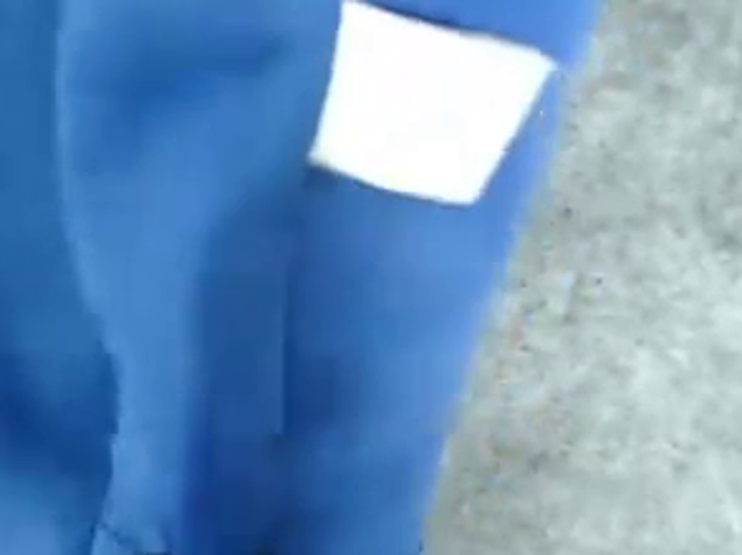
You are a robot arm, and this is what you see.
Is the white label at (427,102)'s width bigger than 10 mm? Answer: yes
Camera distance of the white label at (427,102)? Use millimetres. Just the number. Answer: 118
